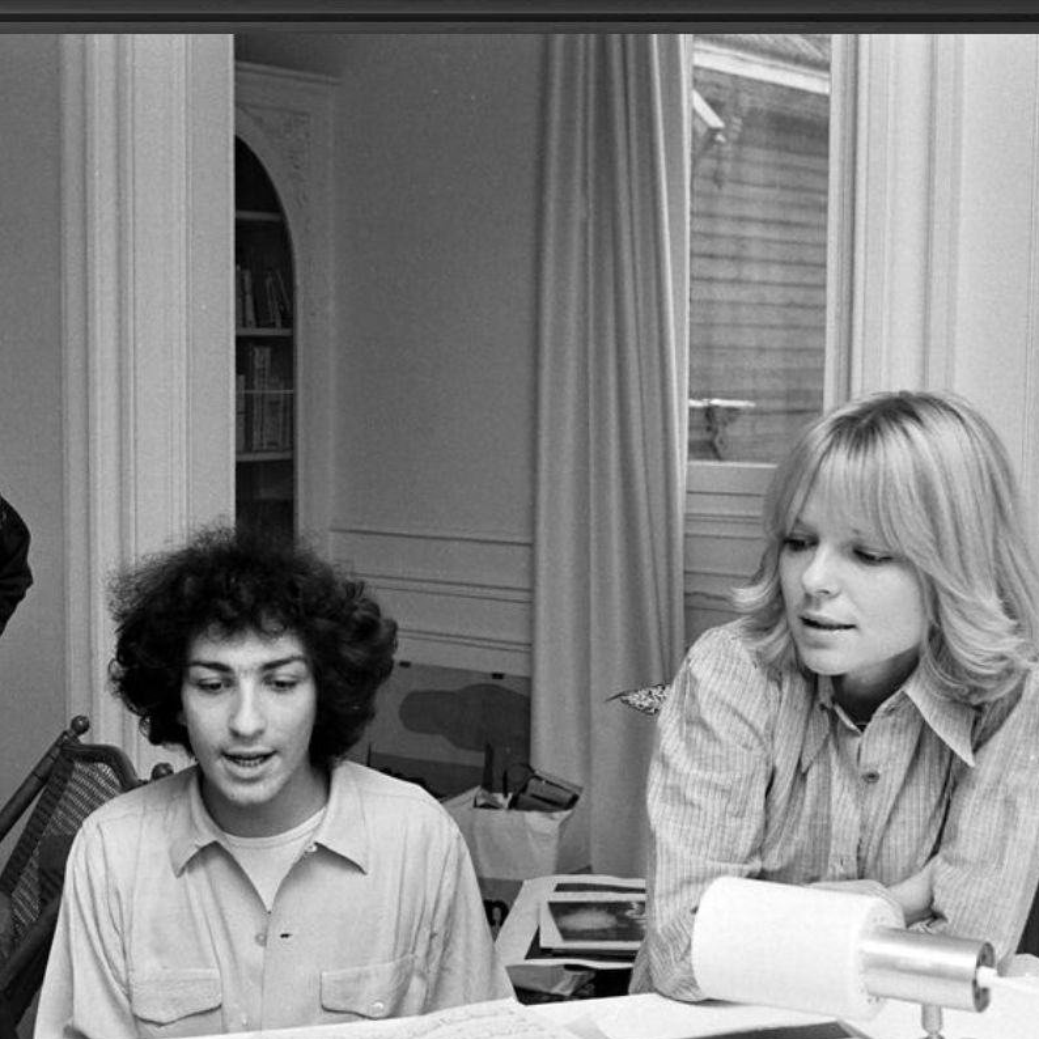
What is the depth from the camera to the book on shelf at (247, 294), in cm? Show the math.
Opposite edges: (242, 265), (248, 330)
True size across the line of sight: about 13.7 cm
Size in the image = sqrt((248 - 242)^2 + (330 - 265)^2) = 65 px
Focal length: about 1850 px
Distance = focal length * true size / size in the image = 1850 * 13.7 / 65 = 389.9 cm
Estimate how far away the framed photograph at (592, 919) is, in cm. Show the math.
Opposite edges: (541, 923), (646, 924)
True size across the line of sight: about 15.0 cm
Size in the image = sqrt((646 - 541)^2 + (924 - 923)^2) = 105 px
Distance = focal length * true size / size in the image = 1850 * 15.0 / 105 = 264.3 cm
